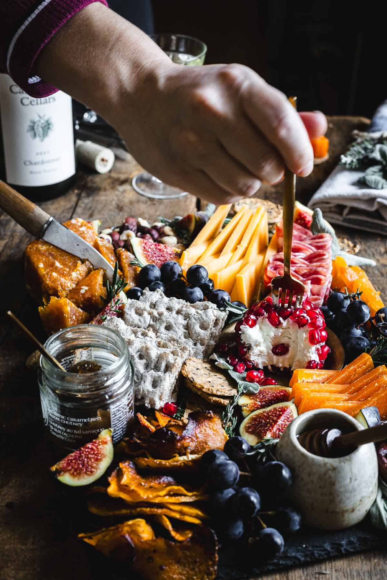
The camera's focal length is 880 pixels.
camera-nearest of the glass chutney jar and the stemmed wine glass: the glass chutney jar
the stemmed wine glass max extent: 6.6 in
the ceramic honey pot est. width: 2.8 in
grip width for the glass chutney jar: 2.3 in
